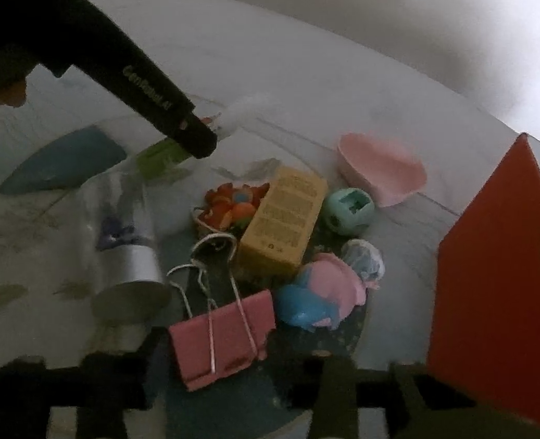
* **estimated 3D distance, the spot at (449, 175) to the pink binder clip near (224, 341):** 26 centimetres
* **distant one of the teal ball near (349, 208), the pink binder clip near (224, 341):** the teal ball
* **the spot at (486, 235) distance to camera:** 19 centimetres
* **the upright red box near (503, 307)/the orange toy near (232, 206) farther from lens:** the orange toy
